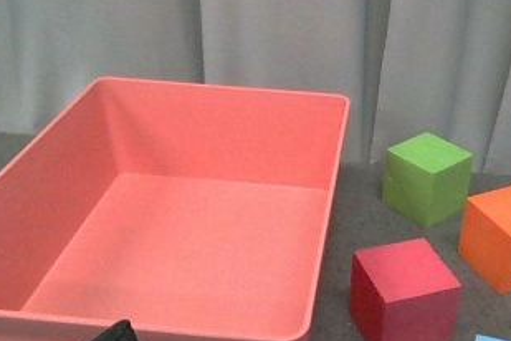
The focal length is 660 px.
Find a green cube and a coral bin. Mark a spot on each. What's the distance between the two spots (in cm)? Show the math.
Green cube: at (429, 168), depth: about 61.8 cm
Coral bin: at (169, 207), depth: about 63.9 cm
Gap in the image plane: about 25.1 cm
Depth gap = 63.9 - 61.8 = 2.1 cm
Total distance = sqrt(gap in the image plane^2 + depth gap^2) = sqrt(25.1^2 + 2.1^2) = 25.2 cm
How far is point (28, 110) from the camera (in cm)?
76.3
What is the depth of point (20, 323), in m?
0.364
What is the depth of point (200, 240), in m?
0.597
